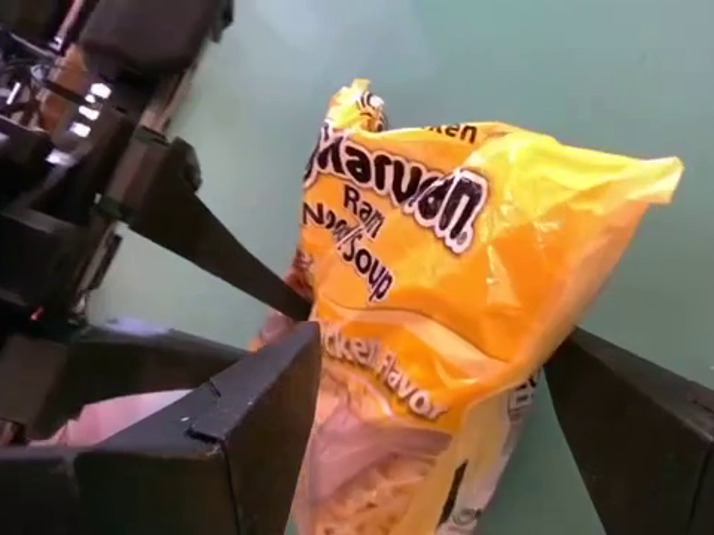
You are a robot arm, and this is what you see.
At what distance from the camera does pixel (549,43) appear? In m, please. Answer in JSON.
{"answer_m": 0.172}

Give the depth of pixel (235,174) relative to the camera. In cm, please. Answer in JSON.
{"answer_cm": 34.0}

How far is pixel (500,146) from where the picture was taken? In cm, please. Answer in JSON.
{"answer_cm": 9.3}

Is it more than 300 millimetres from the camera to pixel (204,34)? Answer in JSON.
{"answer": false}

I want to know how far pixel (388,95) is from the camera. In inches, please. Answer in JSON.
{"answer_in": 9.3}

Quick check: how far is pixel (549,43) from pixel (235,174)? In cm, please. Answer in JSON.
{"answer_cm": 22.7}

